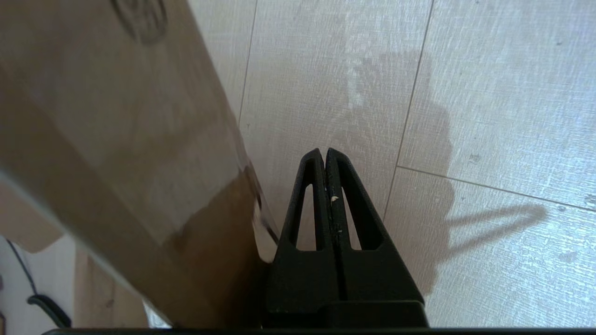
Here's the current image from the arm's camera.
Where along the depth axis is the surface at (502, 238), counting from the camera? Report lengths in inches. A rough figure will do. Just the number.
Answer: 9
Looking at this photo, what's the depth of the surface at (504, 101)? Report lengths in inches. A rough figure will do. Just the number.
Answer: 9
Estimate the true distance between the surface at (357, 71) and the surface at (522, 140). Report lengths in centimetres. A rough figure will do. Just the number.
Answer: 15
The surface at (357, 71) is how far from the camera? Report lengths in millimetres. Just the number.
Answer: 289
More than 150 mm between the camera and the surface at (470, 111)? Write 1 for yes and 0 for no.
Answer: 1
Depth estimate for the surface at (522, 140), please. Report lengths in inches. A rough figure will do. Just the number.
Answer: 9
